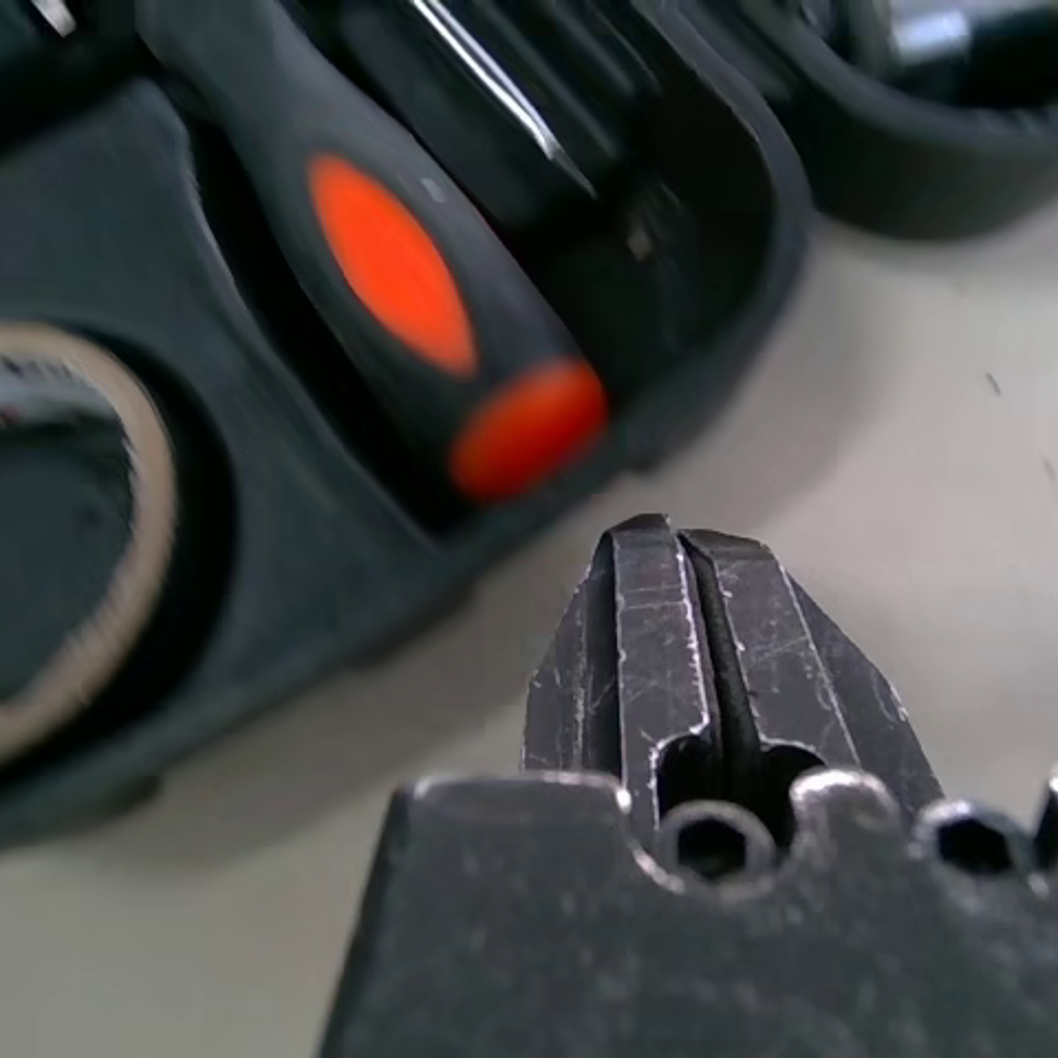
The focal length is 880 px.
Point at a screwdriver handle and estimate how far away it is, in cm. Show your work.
Location: (430, 311)
Edge pixels: (294, 272), (445, 173)
Apparent span = sqrt((445 - 294)**2 + (272 - 173)**2) = 181 px
Physical span ~ 2.3 cm
Depth = focal length * physical span / apparent span = 880 * 2.3 / 181 = 11.2 cm
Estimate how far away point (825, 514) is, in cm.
11.9
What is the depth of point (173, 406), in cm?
10.6
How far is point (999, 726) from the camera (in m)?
0.11
